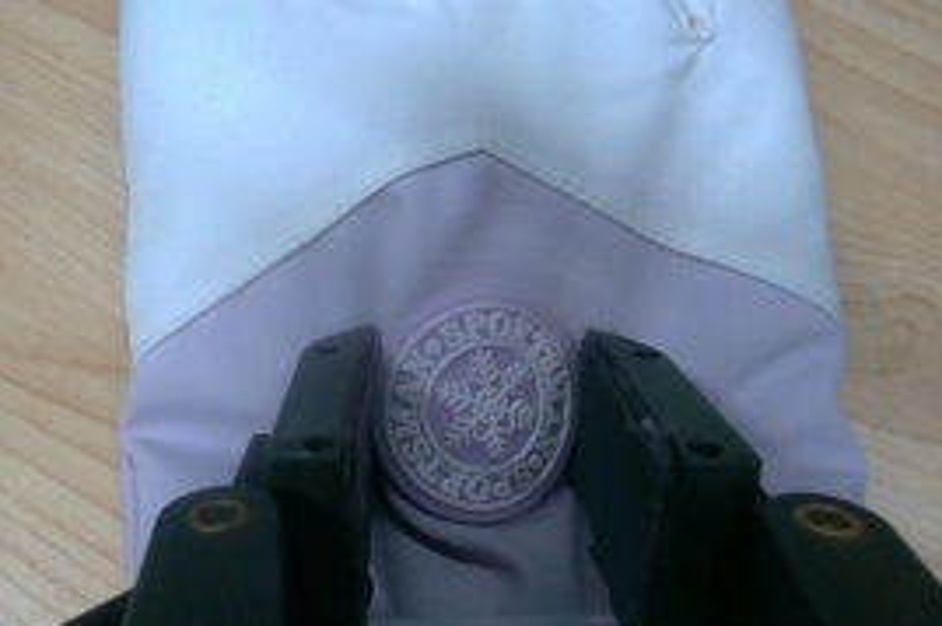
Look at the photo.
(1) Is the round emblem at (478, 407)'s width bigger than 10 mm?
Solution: Yes.
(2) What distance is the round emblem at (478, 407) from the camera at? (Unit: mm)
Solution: Approximately 97 mm.
